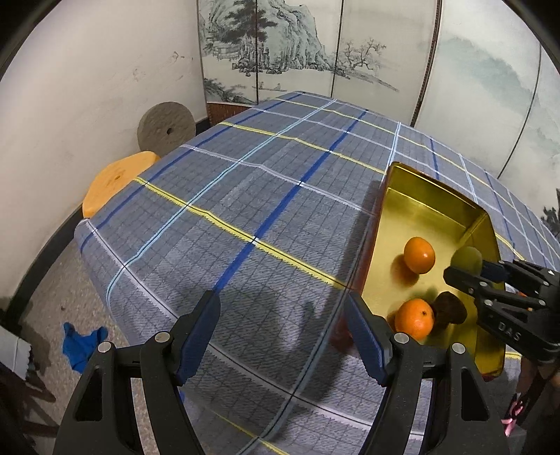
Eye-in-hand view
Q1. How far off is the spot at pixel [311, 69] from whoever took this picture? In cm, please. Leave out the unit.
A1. 90.2

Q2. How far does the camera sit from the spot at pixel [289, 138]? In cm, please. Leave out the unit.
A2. 36.0

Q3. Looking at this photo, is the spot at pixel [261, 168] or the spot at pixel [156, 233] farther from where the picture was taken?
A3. spot at pixel [261, 168]

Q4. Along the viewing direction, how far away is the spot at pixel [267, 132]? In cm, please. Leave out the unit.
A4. 37.3

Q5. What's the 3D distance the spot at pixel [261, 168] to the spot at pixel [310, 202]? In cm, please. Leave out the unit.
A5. 9.2

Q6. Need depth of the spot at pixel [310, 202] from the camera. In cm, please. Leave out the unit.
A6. 25.7

